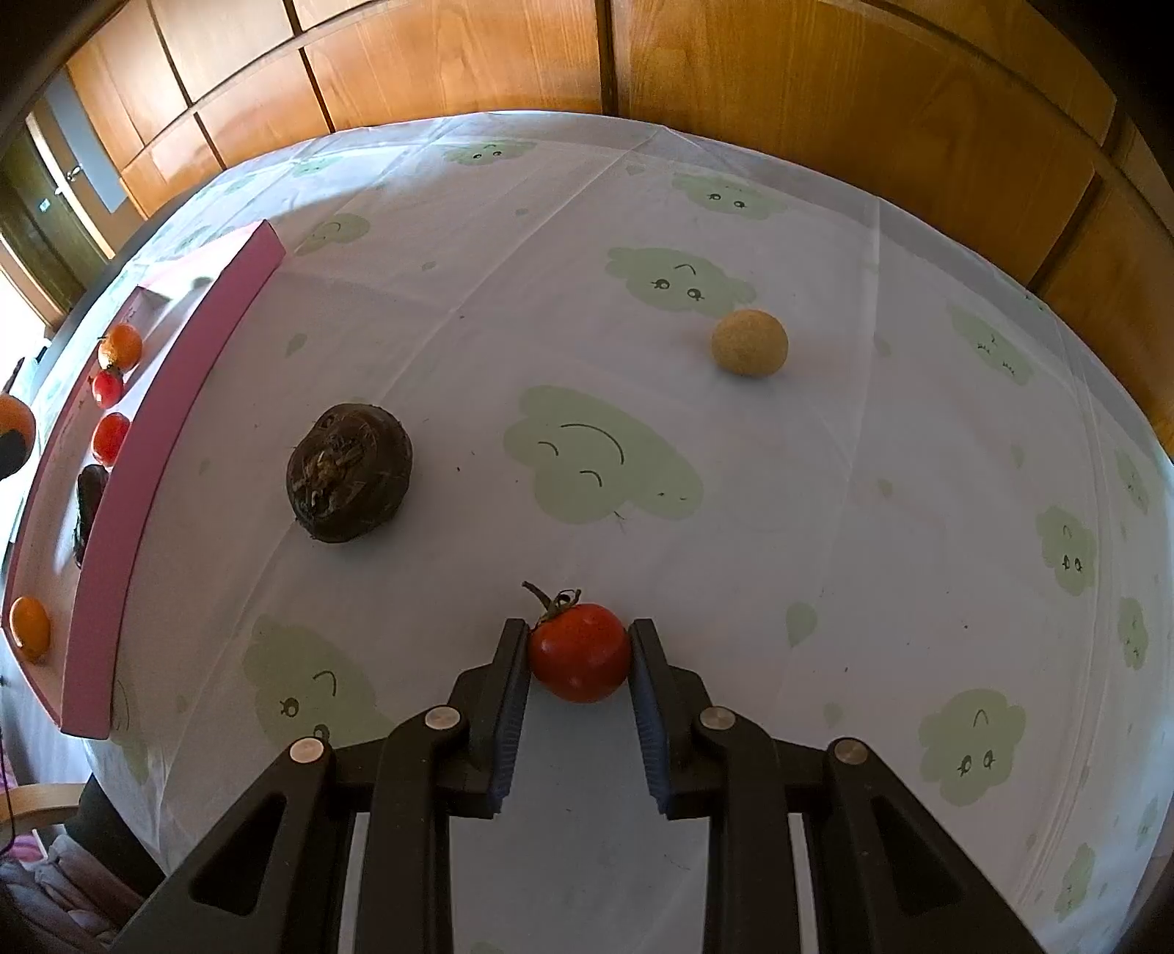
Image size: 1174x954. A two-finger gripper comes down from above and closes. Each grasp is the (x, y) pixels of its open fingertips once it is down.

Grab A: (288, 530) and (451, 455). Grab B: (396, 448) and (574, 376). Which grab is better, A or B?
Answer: A

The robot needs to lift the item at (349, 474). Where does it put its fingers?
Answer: [[295, 561], [426, 408]]

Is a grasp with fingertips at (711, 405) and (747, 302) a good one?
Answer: Yes

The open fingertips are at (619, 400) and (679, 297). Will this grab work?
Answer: No

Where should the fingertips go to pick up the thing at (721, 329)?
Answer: [[686, 325], [803, 382]]

